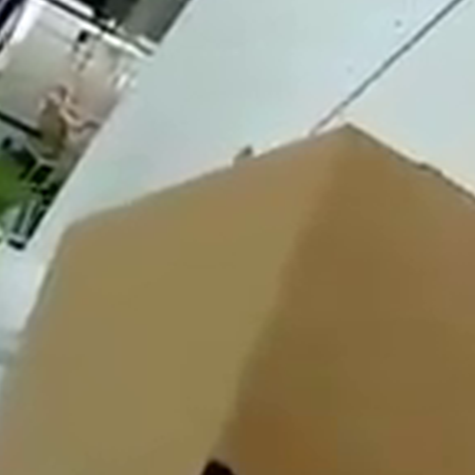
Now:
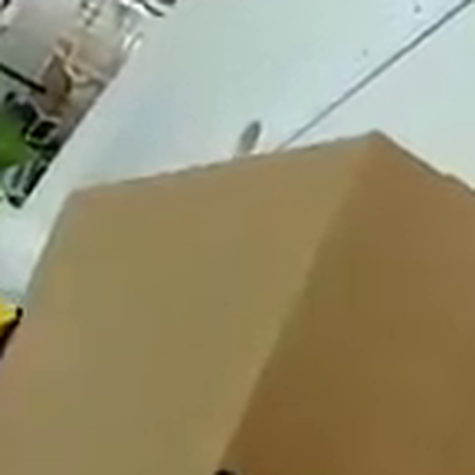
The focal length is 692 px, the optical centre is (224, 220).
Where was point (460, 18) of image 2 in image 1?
[439, 27]
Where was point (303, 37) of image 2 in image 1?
[288, 61]
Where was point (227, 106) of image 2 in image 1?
[219, 134]
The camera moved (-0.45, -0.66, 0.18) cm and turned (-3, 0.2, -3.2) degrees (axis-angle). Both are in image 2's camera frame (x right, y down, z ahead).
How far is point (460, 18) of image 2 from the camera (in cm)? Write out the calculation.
In image 1: (439, 27)
Lens distortion: too large to triangulate
Depth by eye ≈ 30.7 cm
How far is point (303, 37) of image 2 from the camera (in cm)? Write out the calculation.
In image 1: (288, 61)
Lens distortion: too large to triangulate
Depth by eye ≈ 47.8 cm
